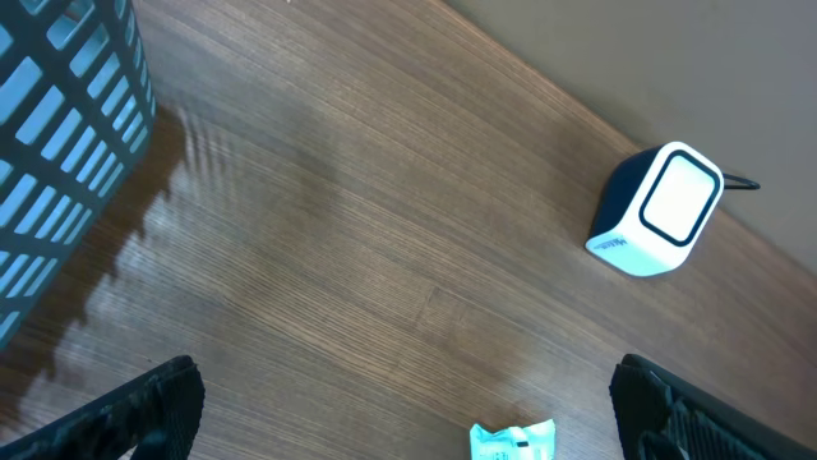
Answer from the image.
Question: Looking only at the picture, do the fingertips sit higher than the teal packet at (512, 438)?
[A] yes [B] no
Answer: A

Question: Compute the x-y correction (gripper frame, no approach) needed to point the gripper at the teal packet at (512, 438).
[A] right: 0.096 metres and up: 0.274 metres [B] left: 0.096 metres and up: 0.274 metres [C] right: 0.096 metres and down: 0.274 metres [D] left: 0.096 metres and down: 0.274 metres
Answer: C

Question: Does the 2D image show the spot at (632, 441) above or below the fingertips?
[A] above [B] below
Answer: B

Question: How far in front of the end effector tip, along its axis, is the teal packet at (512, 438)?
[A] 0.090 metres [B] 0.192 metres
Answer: B

